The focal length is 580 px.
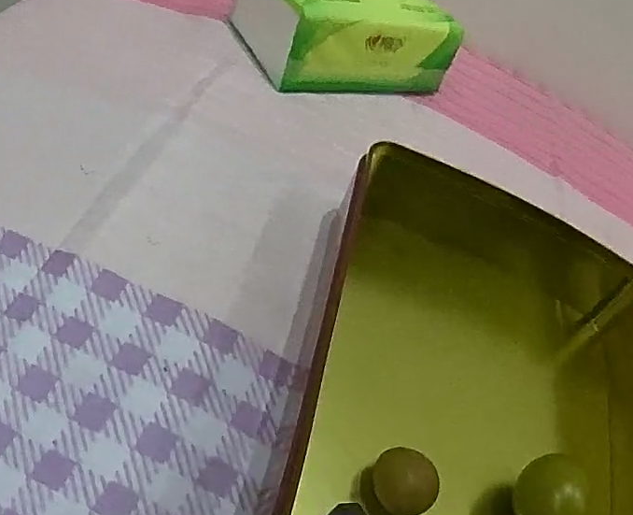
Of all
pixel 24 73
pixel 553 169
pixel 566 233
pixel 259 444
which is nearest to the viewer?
pixel 259 444

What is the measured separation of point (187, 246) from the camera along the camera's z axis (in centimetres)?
25.1

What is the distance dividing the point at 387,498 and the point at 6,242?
18.9 centimetres

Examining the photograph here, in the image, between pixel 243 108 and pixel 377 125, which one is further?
pixel 377 125

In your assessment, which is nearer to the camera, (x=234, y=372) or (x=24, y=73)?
(x=234, y=372)

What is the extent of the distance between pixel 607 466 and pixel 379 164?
18.5 cm

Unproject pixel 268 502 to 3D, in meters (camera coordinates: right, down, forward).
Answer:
(-0.014, 0.085, 0.190)

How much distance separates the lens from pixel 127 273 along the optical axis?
232mm

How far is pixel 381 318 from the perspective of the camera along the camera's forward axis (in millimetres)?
258

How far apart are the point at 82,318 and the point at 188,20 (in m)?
0.27

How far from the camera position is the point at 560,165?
0.42 metres

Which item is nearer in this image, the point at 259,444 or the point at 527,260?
the point at 259,444

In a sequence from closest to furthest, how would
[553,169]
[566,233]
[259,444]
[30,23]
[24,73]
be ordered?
[259,444]
[566,233]
[24,73]
[30,23]
[553,169]

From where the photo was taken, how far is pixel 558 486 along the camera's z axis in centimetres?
19.9

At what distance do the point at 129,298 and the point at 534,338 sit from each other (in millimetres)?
202

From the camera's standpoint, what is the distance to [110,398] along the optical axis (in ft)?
0.64

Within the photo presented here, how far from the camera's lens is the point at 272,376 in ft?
0.73

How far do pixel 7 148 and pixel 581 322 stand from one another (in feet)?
1.06

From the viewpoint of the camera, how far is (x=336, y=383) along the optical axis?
22.8cm

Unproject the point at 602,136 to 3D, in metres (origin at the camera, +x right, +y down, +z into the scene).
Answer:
(0.275, -0.120, 0.489)

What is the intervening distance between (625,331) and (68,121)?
0.32m

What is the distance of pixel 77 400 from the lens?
0.622ft

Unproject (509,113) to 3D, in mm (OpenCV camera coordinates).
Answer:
(162, -119, 445)
